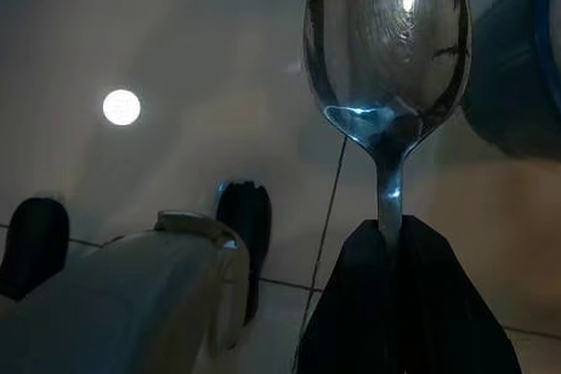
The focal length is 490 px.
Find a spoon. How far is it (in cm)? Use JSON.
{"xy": [389, 12], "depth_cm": 11.3}
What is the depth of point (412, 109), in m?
0.116
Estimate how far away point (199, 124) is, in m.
0.608
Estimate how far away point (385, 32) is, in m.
0.114
